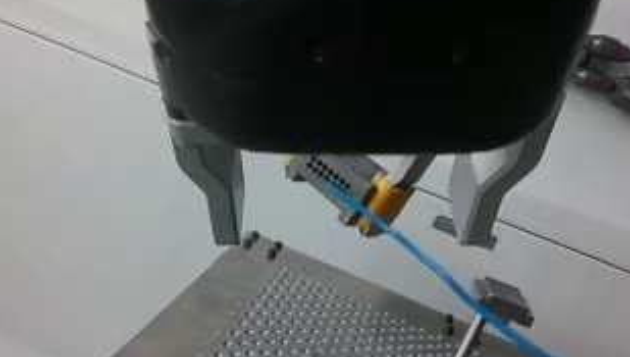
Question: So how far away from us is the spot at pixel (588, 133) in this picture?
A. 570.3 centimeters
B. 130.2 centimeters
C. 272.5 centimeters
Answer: B

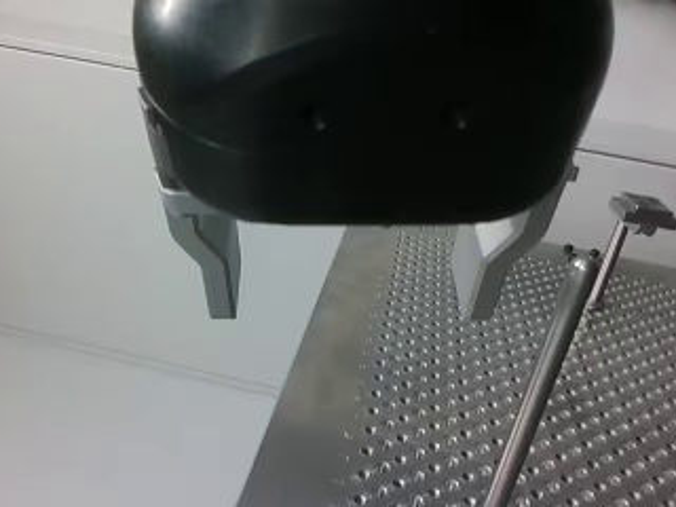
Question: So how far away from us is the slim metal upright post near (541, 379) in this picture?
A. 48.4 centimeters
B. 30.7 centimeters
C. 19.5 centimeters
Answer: B

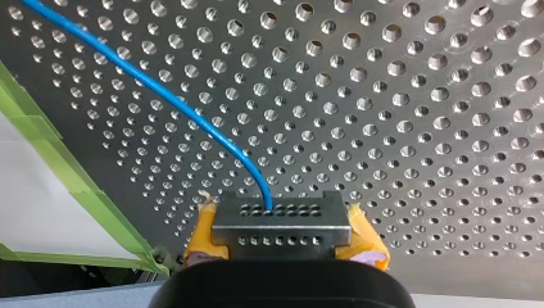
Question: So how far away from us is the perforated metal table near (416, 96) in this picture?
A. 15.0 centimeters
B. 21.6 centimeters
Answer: B

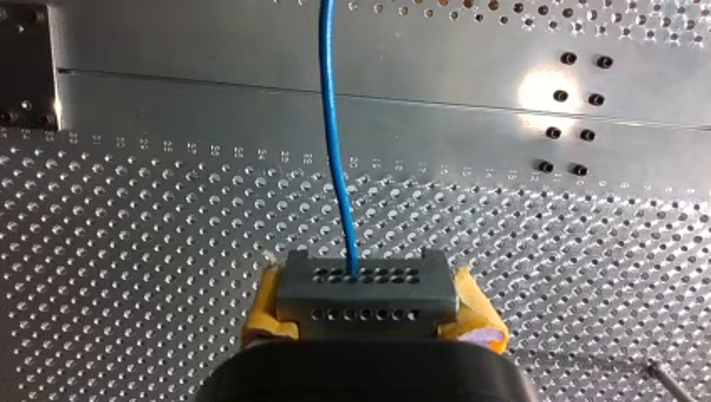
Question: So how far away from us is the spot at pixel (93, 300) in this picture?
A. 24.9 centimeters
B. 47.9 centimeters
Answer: B

